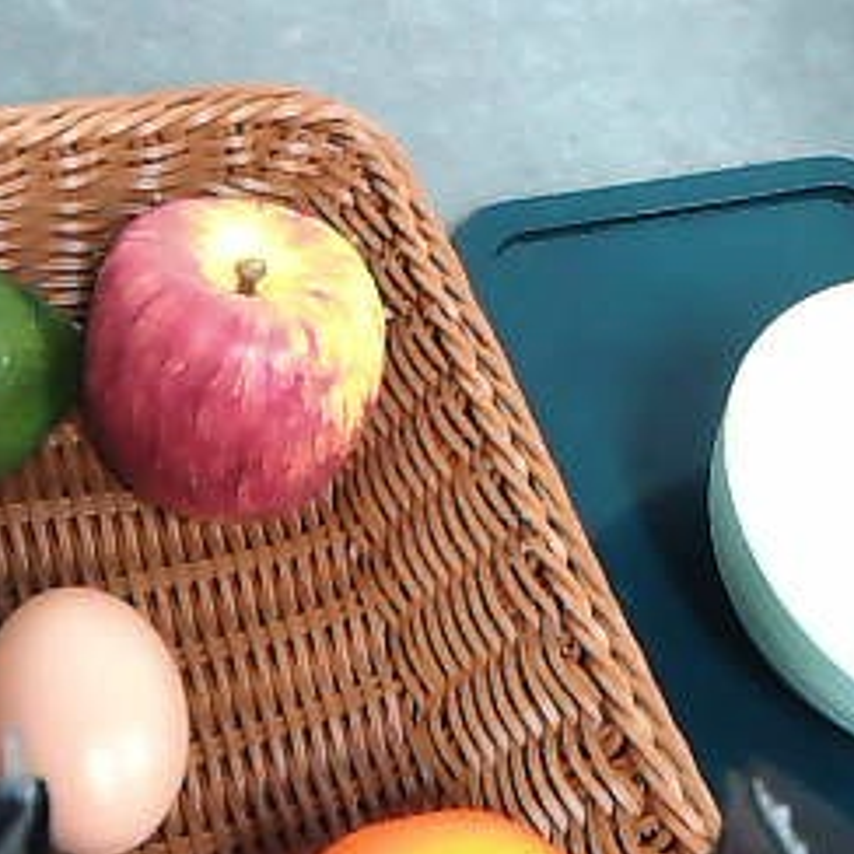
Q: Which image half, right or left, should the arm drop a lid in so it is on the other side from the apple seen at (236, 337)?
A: Right
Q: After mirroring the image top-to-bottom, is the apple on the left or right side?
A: Left
